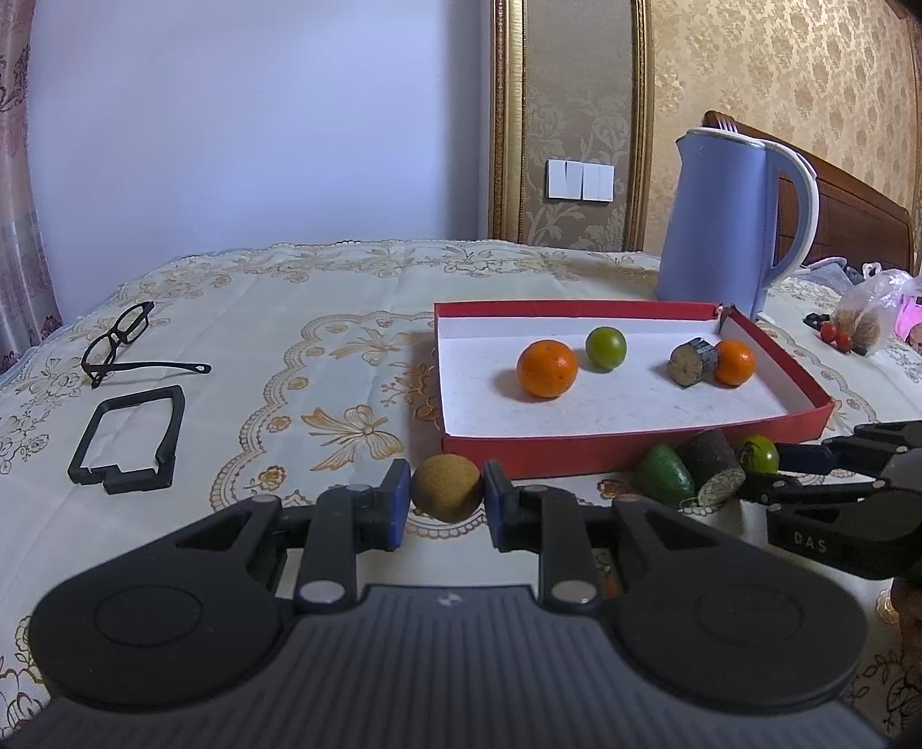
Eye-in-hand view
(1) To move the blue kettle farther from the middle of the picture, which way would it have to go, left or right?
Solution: right
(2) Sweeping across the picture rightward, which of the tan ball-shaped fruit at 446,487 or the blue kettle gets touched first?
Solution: the tan ball-shaped fruit
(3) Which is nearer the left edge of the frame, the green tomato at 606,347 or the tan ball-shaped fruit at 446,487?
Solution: the tan ball-shaped fruit
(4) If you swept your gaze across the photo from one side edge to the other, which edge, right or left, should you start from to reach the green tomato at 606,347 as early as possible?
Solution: right
